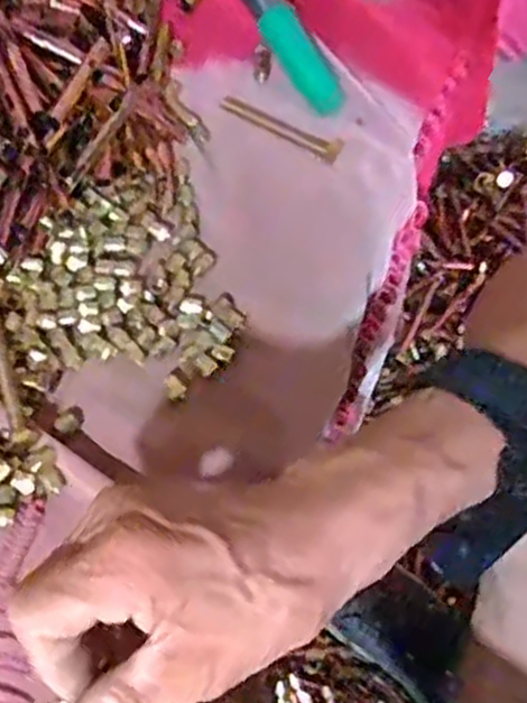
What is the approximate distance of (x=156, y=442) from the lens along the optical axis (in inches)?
18.29

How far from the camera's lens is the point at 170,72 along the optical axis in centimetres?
63.2

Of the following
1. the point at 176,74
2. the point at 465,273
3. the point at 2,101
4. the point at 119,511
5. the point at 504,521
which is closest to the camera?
the point at 119,511

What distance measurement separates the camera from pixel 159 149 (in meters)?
0.570

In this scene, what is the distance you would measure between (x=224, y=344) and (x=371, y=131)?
218mm

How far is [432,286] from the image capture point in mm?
971

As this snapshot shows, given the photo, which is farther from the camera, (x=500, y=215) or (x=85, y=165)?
(x=500, y=215)

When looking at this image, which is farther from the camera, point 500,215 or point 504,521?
point 500,215

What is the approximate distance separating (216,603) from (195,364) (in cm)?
23.3

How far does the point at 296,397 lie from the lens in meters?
0.503

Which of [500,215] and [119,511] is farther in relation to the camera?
[500,215]

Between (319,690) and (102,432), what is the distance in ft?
1.269

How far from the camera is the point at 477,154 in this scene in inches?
45.18

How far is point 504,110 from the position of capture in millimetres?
1208

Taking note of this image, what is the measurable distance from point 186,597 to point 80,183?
343 millimetres

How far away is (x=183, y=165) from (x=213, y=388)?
0.577 feet

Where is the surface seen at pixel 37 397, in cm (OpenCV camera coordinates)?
(-13.3, 2.7, 46.0)

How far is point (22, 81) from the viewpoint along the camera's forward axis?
1.690ft

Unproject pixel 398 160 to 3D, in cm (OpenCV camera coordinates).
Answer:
(9.4, -13.6, 61.1)

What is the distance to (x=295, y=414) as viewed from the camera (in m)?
0.497

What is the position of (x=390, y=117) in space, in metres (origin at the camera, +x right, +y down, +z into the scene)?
(0.090, -0.171, 0.628)

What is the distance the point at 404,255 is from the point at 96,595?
432 millimetres

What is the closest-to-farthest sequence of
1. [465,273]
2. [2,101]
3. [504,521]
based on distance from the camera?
[504,521]
[2,101]
[465,273]
